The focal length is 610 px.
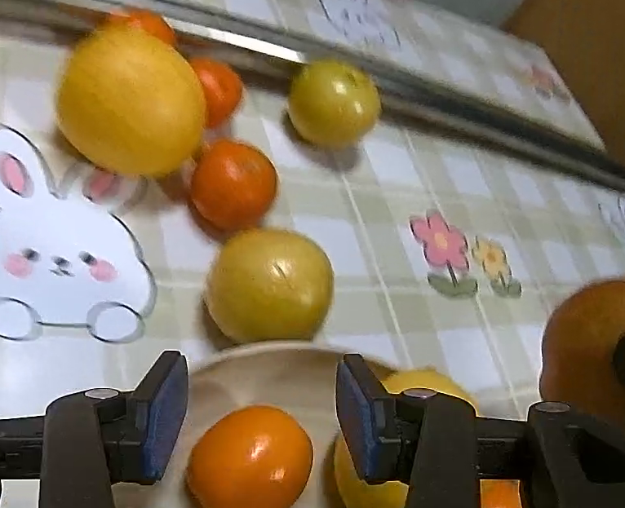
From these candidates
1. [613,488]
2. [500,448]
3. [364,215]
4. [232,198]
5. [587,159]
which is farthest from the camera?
[587,159]

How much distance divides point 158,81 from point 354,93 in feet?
0.38

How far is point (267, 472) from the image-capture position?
165 mm

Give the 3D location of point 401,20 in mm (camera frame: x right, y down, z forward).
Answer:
(78, -196, 488)

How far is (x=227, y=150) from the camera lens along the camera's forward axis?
0.24 metres

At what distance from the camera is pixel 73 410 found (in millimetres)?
95

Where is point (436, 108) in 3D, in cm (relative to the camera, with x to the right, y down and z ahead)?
(8.1, -9.3, 38.2)

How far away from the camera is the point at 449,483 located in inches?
3.04

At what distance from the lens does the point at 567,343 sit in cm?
20.6

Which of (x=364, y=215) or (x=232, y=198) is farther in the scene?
(x=364, y=215)

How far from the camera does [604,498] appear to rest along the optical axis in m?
0.07

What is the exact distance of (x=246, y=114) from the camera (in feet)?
1.01

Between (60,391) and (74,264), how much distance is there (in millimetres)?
50

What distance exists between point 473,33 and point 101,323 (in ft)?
1.61

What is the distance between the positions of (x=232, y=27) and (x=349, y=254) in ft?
0.43

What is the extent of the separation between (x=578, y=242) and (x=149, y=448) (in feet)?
1.32

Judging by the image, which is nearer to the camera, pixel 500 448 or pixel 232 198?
pixel 500 448

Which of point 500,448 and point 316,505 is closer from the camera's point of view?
point 500,448

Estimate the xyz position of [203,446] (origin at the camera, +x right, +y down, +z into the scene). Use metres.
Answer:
(-0.031, 0.056, 0.169)

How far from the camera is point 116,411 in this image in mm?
106

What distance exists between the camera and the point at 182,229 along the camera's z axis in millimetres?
248

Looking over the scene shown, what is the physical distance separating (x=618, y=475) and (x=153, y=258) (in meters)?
0.19

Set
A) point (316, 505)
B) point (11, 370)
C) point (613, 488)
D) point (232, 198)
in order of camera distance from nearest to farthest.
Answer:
point (613, 488) < point (11, 370) < point (316, 505) < point (232, 198)
